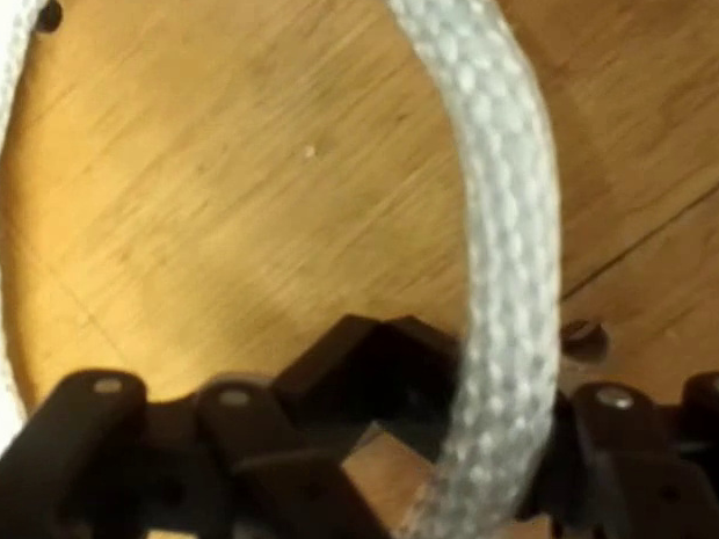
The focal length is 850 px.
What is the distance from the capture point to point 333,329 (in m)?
0.162

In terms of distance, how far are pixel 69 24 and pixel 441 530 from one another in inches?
5.46

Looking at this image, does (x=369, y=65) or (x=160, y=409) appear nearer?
(x=160, y=409)

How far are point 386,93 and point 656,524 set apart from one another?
0.324ft

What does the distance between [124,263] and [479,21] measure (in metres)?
0.093

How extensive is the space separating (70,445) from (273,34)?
98 mm

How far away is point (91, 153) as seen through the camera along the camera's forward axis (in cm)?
18.4

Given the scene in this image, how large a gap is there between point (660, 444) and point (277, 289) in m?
0.086

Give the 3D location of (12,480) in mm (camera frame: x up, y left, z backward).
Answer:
(-26, 42, -100)

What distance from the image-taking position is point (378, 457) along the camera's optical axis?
0.347 feet

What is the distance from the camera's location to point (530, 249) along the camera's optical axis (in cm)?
14.4

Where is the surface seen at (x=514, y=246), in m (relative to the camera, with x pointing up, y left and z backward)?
(0.004, -0.024, -0.144)

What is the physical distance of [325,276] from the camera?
18.0 centimetres

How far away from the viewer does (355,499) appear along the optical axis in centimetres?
9.8

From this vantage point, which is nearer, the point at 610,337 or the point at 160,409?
the point at 160,409

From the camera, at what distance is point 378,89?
170mm

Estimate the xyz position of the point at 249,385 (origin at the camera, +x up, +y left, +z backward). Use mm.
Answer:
(-17, 17, -127)

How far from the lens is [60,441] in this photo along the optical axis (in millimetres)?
108

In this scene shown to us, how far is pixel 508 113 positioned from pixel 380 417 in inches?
2.23

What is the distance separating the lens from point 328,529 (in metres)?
0.093

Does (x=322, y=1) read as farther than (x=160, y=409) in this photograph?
Yes
